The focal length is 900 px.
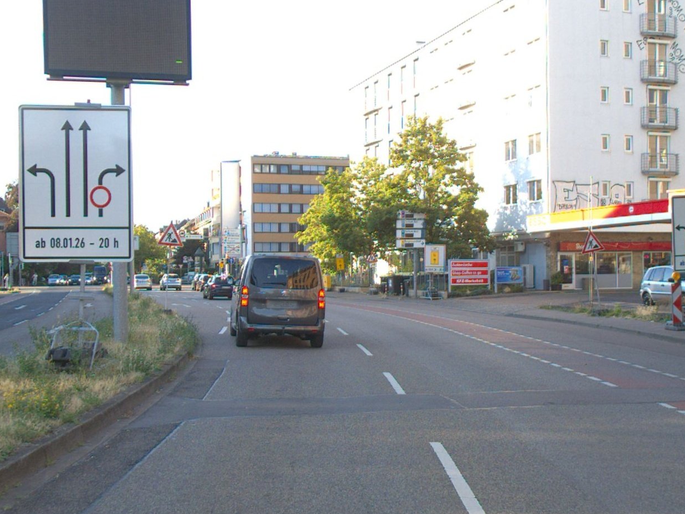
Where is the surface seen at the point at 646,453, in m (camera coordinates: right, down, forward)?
(2.67, 1.64, 7.83)

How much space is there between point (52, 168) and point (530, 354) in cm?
952

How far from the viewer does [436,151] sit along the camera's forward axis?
2225 inches

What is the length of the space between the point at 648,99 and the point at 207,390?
5372cm

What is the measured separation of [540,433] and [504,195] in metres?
51.9

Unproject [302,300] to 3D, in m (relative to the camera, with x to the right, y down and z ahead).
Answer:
(-0.81, 0.85, 18.26)

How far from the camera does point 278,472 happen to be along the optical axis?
22.6 feet

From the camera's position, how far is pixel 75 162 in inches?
480

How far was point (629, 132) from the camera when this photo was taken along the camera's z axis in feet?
185

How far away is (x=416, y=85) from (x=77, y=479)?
68697 millimetres

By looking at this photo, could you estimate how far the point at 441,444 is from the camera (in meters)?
8.10

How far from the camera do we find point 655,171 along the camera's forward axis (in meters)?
56.7

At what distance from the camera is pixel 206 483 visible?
6716 mm

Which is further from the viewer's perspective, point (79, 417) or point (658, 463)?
point (79, 417)

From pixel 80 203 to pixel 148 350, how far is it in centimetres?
271

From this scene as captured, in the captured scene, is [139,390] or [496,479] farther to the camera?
[139,390]

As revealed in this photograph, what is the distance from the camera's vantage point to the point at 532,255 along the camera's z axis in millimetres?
56058

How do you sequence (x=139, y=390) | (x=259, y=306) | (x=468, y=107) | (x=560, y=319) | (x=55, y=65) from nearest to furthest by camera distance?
1. (x=139, y=390)
2. (x=55, y=65)
3. (x=259, y=306)
4. (x=560, y=319)
5. (x=468, y=107)

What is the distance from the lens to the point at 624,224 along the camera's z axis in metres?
54.9

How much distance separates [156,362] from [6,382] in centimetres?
254

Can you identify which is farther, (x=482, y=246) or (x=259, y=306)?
(x=482, y=246)

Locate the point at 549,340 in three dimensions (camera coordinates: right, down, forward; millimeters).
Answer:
(4870, 1857, 20996)

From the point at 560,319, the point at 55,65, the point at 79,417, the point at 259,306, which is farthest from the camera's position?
the point at 560,319
